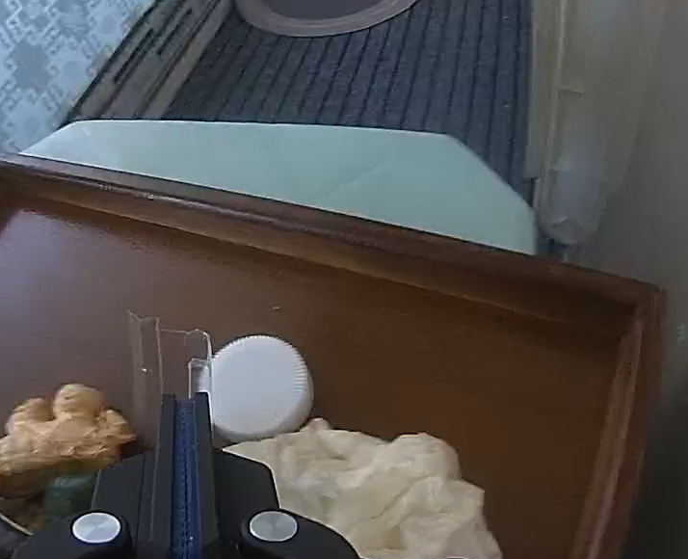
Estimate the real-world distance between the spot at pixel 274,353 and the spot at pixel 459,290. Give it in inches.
2.3 in
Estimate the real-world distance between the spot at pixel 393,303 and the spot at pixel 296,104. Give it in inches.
30.1 in
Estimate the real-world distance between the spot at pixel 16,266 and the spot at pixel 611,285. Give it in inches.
8.3 in
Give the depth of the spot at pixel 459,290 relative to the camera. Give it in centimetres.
17.4 cm
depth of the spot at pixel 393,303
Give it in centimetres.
17.9 cm
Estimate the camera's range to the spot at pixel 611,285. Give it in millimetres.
154 mm
